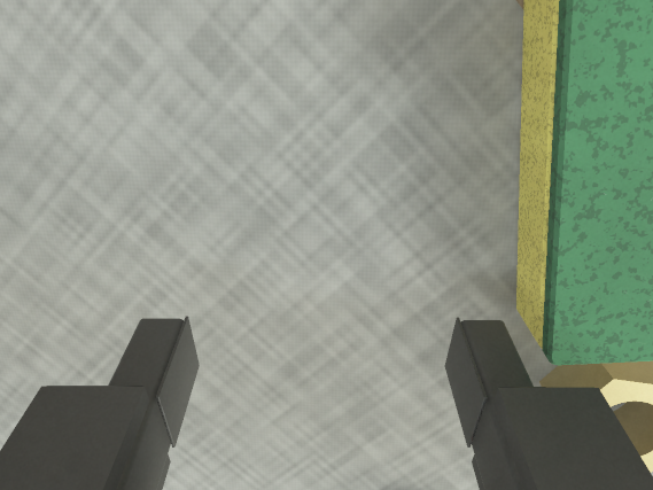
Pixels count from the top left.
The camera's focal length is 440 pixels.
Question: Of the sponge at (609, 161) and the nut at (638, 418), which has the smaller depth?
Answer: The sponge.

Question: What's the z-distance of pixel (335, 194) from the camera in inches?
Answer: 5.8 in.

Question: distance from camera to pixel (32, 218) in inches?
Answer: 6.3 in.

